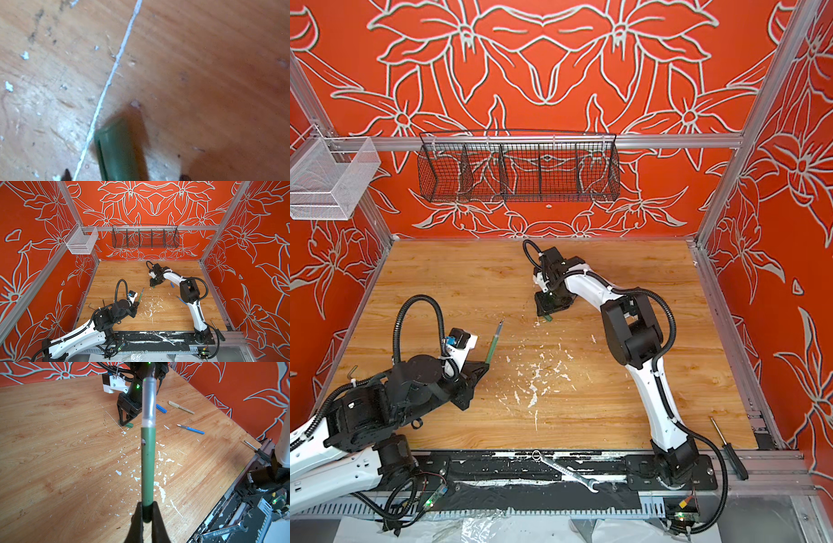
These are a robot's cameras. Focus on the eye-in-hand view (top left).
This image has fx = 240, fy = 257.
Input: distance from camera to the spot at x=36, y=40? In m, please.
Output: About 0.100 m.
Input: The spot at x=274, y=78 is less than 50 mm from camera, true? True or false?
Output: false
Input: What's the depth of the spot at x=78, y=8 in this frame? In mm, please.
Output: I'd estimate 93 mm.
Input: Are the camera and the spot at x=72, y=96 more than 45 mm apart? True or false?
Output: true
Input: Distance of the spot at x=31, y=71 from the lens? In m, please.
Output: Maybe 0.106 m.
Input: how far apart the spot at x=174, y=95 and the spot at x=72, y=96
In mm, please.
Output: Approximately 45 mm.
